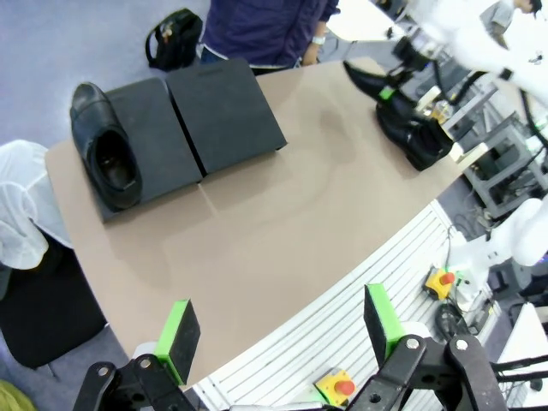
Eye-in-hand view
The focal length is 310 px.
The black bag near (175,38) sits 1688 mm from the camera.
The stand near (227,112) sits 659 mm from the camera.
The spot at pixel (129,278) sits 542 mm from the camera.
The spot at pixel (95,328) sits 897 mm from the camera.
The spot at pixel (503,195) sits 2329 mm from the camera.
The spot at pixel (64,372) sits 1049 mm from the camera.
